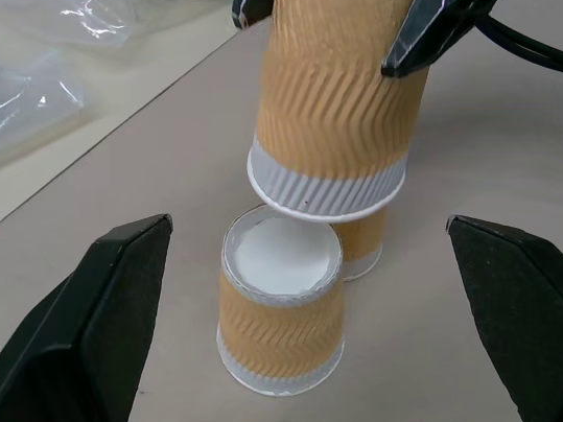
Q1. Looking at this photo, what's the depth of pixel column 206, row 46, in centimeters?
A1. It's 45.8 cm away.

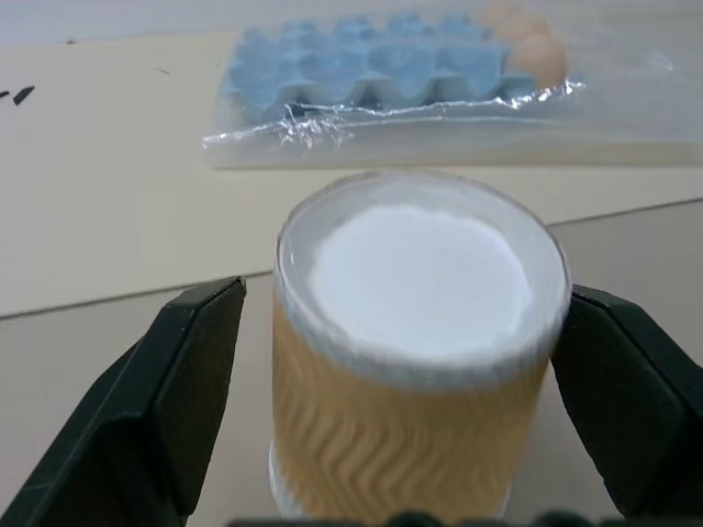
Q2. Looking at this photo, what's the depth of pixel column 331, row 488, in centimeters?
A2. It's 8.2 cm away.

